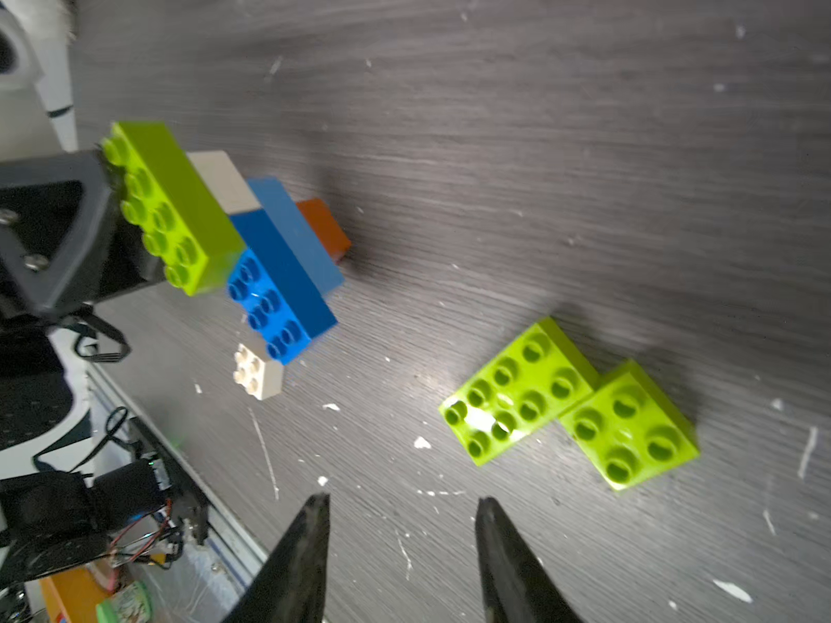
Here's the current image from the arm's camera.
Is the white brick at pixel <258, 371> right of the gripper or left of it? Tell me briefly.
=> Hmm, left.
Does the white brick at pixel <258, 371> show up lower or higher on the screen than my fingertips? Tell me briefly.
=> In the frame, the white brick at pixel <258, 371> appears higher than the fingertips.
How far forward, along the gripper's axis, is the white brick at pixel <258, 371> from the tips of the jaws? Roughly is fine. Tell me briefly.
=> Roughly 6 inches.
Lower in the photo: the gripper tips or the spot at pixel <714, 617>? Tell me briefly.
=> In the photo, the spot at pixel <714, 617> appears lower than the gripper tips.
